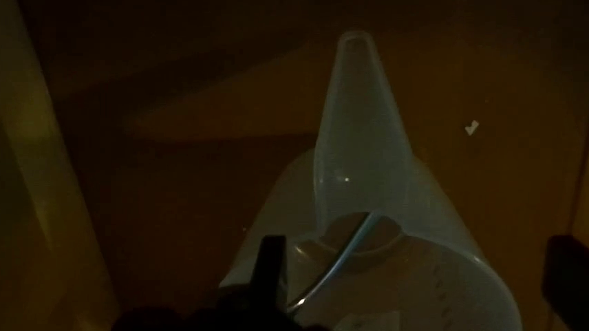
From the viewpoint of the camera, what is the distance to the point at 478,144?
29.2cm

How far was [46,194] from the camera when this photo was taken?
0.298 meters

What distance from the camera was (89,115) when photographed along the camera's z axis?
30.8 cm

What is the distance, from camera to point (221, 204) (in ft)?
1.076

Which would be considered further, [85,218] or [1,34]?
[85,218]

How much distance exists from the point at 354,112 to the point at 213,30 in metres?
0.119

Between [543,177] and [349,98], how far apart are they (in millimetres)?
163

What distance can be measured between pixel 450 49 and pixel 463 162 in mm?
69

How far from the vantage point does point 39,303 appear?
290 mm

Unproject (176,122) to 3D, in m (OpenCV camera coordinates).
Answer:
(-0.069, -0.025, 0.305)

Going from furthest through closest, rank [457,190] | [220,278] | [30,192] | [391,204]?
[220,278], [457,190], [30,192], [391,204]

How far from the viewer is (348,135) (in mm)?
187

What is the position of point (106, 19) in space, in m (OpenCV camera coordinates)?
(-0.100, -0.078, 0.281)

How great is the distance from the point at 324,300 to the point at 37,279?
16.4 cm

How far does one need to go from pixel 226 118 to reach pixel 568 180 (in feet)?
0.683

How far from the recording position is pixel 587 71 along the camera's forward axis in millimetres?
267

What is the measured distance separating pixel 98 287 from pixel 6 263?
0.299 feet

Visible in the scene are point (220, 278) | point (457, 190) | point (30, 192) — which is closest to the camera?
point (30, 192)

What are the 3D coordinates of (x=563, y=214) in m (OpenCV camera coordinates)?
(0.169, 0.031, 0.307)

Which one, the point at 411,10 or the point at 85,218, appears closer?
the point at 411,10

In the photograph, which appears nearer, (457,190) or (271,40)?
(271,40)

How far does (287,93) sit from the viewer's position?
11.43 inches

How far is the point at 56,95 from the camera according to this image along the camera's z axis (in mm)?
303
